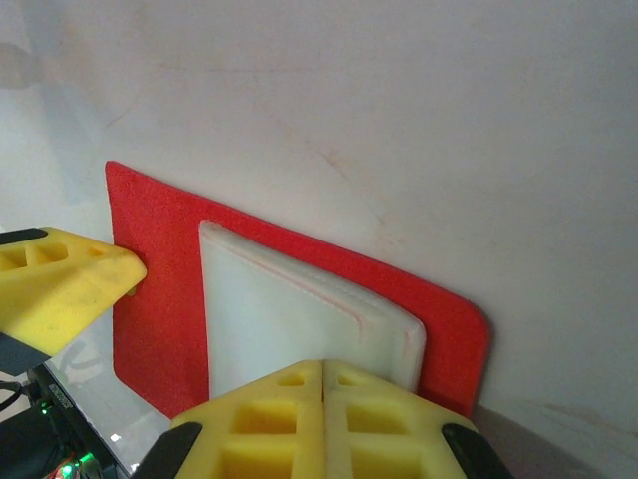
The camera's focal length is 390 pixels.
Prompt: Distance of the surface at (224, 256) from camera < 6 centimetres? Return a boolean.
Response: false

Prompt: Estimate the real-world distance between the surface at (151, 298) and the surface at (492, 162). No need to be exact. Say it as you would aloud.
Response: fifteen centimetres

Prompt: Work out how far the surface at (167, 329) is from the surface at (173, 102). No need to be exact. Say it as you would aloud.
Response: nine centimetres

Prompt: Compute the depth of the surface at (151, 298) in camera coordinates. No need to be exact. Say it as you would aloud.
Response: seventeen centimetres

